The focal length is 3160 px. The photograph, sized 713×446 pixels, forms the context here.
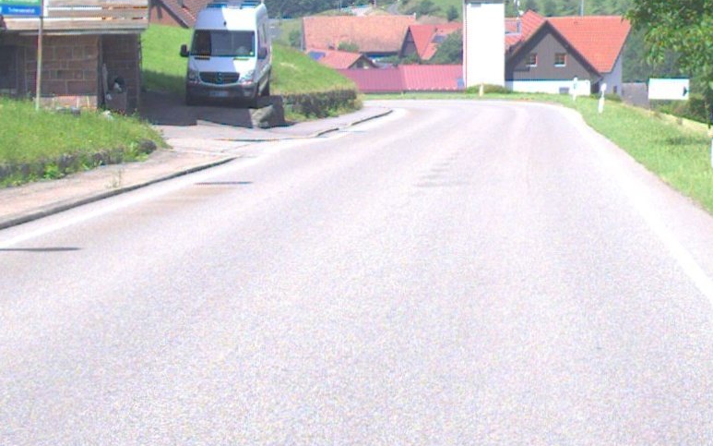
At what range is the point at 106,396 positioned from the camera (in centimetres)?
1512

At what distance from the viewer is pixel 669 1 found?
57.2m

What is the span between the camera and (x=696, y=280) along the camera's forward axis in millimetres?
23113

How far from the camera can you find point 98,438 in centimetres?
1332

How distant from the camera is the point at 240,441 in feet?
43.6

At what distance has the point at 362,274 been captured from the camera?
23692mm

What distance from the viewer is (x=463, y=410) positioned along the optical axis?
1451 centimetres
